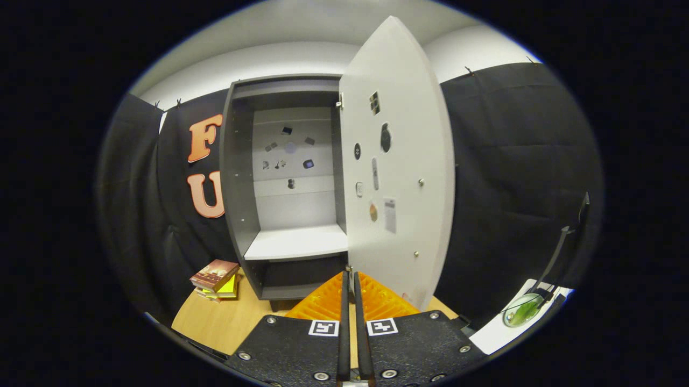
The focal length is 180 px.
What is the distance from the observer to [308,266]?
22.2 cm

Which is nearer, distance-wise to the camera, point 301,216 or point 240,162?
point 240,162

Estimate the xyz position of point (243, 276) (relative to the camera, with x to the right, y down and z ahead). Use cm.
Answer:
(-18.2, 14.9, 23.4)

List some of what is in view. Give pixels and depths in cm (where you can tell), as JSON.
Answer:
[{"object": "open grey shoe cabinet", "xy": [243, 177], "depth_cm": 16.6}, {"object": "wooden counter", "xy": [226, 322]}]

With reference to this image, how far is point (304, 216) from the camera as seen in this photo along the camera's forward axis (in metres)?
0.234

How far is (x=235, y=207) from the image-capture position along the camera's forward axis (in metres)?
0.139

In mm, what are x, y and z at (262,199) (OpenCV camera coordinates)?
(-115, -2, 214)

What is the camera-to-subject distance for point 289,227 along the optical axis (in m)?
0.228

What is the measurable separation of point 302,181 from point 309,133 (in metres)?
0.077

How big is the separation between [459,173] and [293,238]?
325 millimetres

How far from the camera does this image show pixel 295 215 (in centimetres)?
23.0

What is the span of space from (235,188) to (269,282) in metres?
0.131

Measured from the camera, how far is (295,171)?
8.82 inches

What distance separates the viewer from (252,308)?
161 millimetres

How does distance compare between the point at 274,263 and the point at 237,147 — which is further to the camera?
the point at 274,263

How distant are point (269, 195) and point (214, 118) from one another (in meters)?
0.234

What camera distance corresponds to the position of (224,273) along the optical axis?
18.3 cm
